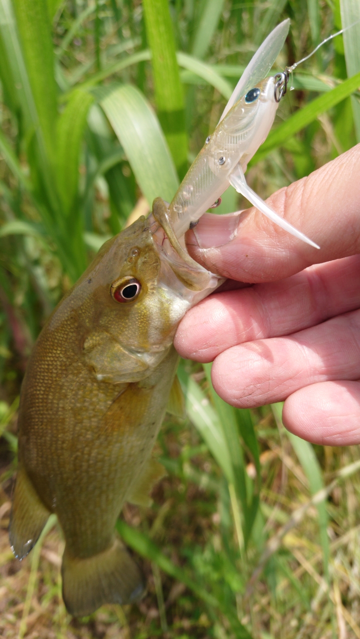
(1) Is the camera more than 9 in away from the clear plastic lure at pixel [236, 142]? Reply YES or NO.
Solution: NO
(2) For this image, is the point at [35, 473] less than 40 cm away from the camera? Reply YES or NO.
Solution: YES
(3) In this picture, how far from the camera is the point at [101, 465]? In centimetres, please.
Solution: 19.0 cm
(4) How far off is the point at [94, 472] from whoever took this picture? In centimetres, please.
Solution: 19.1 cm
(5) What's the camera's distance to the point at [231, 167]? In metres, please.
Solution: 0.136 m
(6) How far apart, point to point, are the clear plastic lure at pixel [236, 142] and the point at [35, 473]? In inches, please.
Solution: 5.8 in
